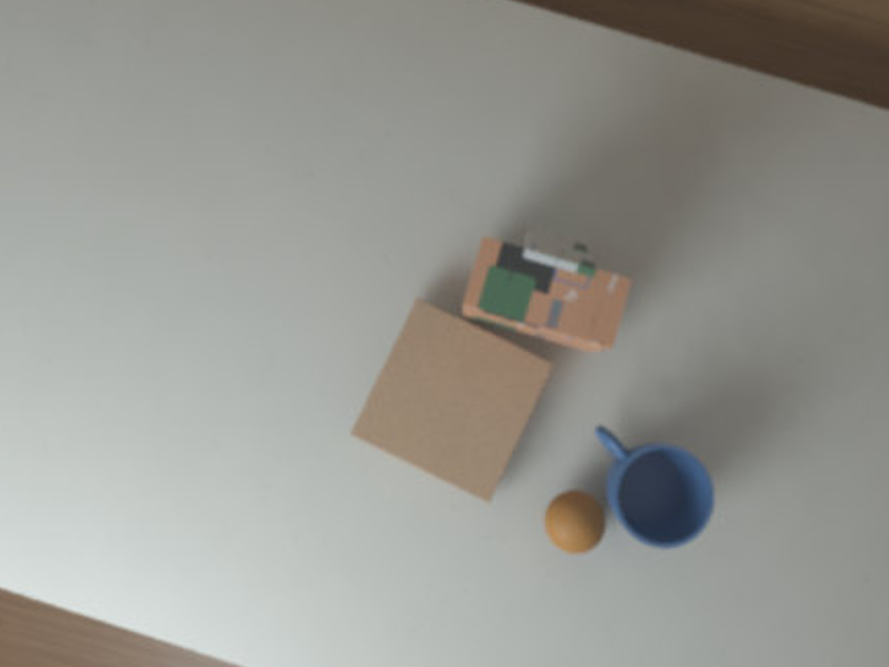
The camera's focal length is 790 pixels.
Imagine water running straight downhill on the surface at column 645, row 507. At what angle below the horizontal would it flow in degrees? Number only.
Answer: 0
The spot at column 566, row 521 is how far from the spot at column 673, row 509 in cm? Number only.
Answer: 11.8
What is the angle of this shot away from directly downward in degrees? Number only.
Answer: 4
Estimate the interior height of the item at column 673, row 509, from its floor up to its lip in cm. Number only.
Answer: 6.5
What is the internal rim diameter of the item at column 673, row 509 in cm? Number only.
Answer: 8.1
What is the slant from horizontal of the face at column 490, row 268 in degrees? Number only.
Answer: 0
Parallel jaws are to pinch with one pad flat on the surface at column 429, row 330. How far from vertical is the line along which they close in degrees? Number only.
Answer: 0
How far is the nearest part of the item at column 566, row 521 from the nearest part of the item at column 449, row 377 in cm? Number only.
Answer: 5.1
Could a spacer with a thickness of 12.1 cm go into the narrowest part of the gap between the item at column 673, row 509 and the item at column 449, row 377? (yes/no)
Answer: No
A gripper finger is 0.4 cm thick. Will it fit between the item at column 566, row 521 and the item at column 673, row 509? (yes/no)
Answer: Yes
